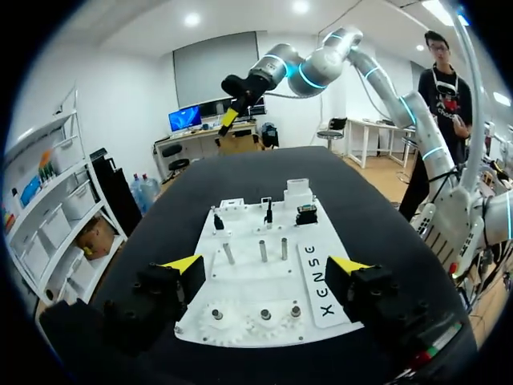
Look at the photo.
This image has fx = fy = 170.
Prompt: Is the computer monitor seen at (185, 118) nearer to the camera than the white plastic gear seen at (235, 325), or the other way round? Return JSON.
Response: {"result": "white plastic gear"}

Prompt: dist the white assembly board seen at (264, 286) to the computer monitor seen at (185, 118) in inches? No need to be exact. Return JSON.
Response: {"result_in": 126}

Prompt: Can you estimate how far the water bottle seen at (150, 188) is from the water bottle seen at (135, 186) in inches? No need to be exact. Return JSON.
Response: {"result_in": 9}

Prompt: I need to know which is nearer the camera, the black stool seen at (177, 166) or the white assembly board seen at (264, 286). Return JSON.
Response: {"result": "white assembly board"}

